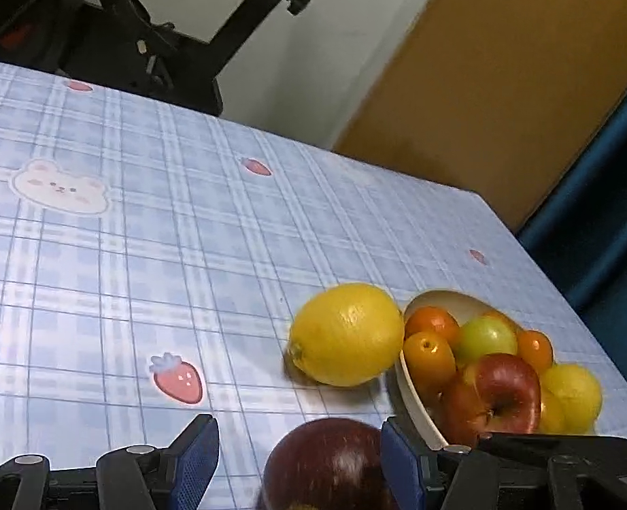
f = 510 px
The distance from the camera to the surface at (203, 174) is 15.5 inches.
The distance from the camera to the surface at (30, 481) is 3.0 inches.
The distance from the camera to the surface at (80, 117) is 14.6 inches.
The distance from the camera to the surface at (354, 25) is 49.3 inches.
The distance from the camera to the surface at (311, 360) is 10.3 inches.
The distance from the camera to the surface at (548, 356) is 14.3 inches.
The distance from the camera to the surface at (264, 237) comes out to 14.4 inches.
